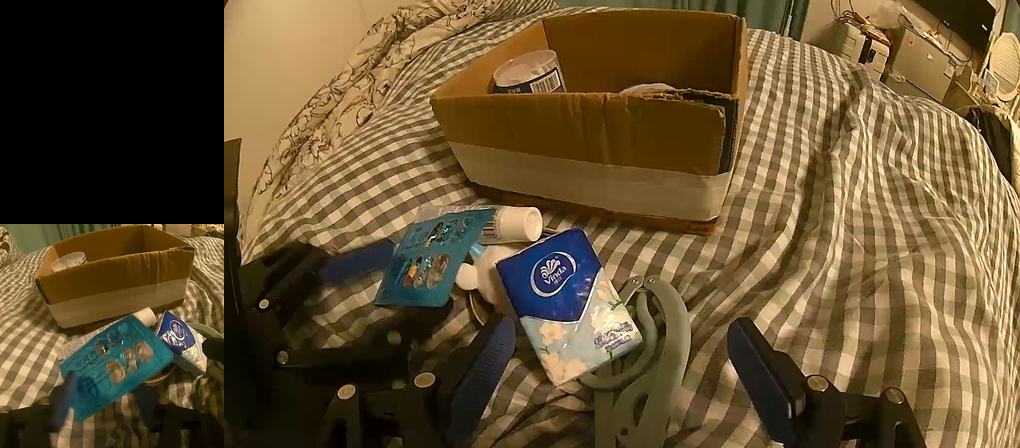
[INFO] distance from camera to the teal blister card at <116, 362>: 113 millimeters
[INFO] straight-line distance pixel <118, 447> to the teal blister card at <116, 362>: 76 millimeters
[INFO] pixel <118, 447> depth from viewpoint: 93 millimeters
[INFO] pixel <99, 270> camera range: 144 millimeters
[INFO] sensor-to-pixel <188, 311> distance: 214 millimeters
